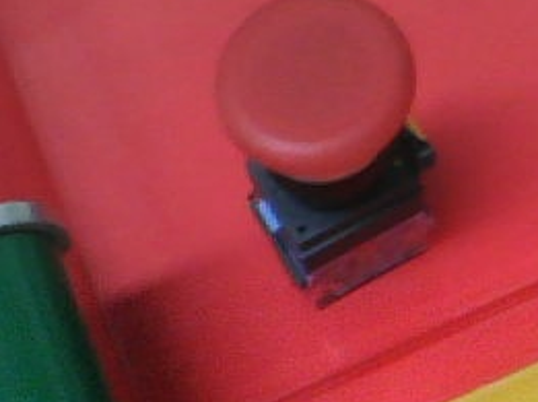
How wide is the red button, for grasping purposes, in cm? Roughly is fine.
4cm
